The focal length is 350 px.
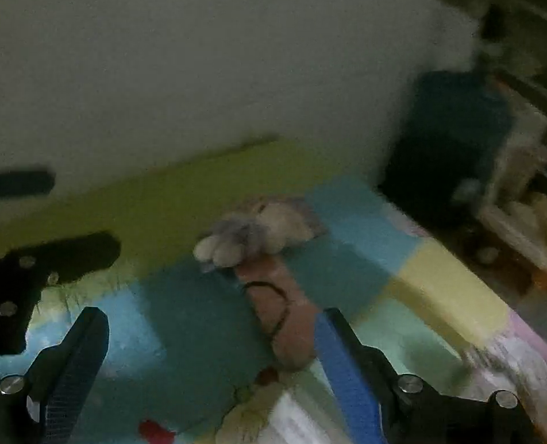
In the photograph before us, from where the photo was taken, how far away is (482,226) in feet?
2.647

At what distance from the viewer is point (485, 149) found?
2.445 feet

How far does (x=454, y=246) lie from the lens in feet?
2.792

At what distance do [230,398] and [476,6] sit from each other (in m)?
1.378

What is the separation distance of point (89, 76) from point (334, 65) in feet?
1.229

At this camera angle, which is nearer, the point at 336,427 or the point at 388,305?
the point at 336,427

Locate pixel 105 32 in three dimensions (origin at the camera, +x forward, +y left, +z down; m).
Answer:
(0.242, 0.135, -0.161)

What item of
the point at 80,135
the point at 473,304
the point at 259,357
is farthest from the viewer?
the point at 473,304

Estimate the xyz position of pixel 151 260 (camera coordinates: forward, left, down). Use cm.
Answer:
(27.6, 9.9, 3.2)

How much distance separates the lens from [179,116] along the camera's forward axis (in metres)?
0.357

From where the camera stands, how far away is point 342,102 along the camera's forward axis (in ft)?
1.923

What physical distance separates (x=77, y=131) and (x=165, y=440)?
0.264 meters

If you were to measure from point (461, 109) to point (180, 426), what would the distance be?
0.858m

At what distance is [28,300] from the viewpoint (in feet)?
0.320

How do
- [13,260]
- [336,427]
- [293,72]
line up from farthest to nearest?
[293,72] > [336,427] > [13,260]

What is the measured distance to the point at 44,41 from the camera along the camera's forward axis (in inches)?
8.16

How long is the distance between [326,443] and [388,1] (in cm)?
63.3

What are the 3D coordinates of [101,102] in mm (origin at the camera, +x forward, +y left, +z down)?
(280, 153, -110)

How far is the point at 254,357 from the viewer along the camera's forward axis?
0.758 feet

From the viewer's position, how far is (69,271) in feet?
0.408

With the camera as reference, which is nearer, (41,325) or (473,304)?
(41,325)

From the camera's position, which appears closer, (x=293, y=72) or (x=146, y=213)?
(x=146, y=213)

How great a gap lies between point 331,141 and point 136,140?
393 mm
